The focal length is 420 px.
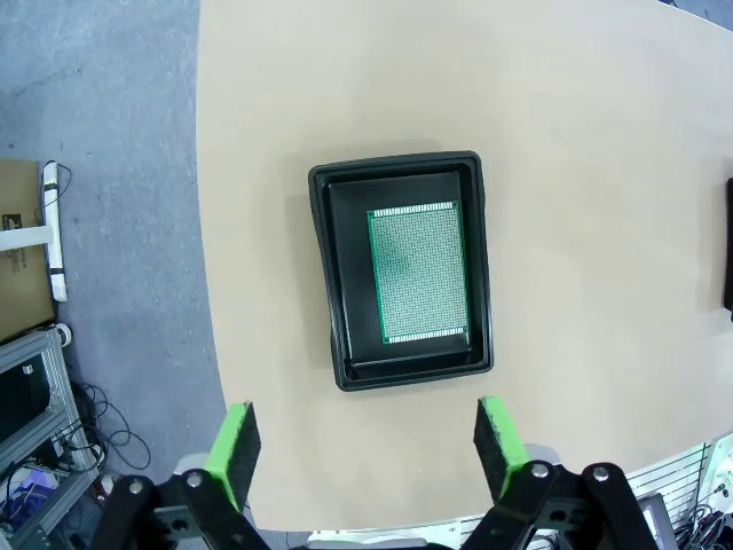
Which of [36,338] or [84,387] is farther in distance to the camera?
[84,387]

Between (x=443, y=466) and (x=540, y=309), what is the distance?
0.190 meters

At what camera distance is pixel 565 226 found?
36.2 centimetres

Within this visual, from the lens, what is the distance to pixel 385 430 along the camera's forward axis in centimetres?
38.7

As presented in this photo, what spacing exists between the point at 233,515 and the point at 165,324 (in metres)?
1.362

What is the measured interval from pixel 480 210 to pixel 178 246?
3.786ft

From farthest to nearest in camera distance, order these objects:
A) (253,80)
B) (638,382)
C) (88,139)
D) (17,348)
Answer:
(88,139), (17,348), (638,382), (253,80)

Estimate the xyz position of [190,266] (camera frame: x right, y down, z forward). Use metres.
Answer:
(-0.570, -0.043, 1.250)

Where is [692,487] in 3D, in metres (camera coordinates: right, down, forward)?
(0.706, 0.451, 0.609)

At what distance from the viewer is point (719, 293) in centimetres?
38.8

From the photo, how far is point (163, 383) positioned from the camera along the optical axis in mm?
1318

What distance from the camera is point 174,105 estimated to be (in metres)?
1.151

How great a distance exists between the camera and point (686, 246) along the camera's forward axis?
374mm

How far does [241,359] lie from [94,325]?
126.0 cm

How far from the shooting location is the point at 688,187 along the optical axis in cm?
36.2

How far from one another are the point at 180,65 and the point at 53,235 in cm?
73.8

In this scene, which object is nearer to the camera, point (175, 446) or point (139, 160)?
point (139, 160)

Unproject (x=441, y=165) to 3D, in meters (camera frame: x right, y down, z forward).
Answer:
(0.060, -0.092, 0.322)

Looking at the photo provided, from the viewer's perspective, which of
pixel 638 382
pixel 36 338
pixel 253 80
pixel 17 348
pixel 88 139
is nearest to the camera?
pixel 253 80

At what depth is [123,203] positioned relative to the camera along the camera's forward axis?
119.9 centimetres

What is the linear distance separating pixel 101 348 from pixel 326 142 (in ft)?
4.550

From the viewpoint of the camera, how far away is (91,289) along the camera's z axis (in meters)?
1.244

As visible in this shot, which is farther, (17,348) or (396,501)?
(17,348)
